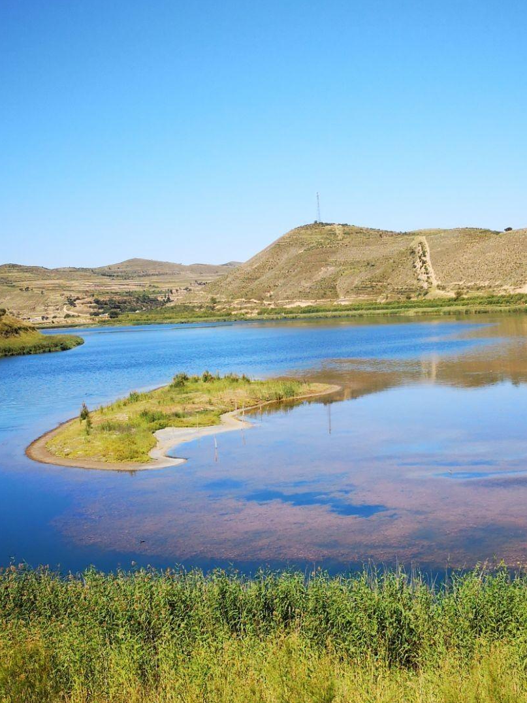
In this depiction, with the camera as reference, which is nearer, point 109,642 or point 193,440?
point 109,642

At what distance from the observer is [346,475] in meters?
21.0

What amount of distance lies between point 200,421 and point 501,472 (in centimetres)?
1380

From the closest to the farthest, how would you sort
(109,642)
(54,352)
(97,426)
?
(109,642), (97,426), (54,352)

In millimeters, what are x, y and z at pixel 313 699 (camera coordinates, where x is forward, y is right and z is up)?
(5818, 386, -2587)

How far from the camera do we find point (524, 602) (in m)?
8.63

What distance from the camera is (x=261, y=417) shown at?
31.3 meters

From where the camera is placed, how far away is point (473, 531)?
15138 millimetres

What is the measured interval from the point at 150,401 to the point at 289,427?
8225 millimetres

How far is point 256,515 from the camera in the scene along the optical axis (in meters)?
17.9

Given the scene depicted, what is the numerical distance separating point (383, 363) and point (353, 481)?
27.5 metres

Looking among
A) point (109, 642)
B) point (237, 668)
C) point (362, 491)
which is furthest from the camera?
point (362, 491)

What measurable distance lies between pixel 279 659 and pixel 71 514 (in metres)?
13.5

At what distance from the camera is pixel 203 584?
10995 mm

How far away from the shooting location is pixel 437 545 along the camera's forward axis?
1457 centimetres

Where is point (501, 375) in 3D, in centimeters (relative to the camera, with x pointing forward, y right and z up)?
(3758, 1192, -124)

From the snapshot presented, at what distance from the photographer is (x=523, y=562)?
1290 centimetres

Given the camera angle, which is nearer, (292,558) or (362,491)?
(292,558)

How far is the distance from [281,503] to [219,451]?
701 cm

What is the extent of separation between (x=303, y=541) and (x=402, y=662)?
7.12 m

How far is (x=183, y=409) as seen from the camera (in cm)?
3265

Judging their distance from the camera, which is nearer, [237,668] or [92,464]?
[237,668]

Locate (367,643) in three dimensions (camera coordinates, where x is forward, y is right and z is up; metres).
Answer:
(8.70, 1.19, -3.28)
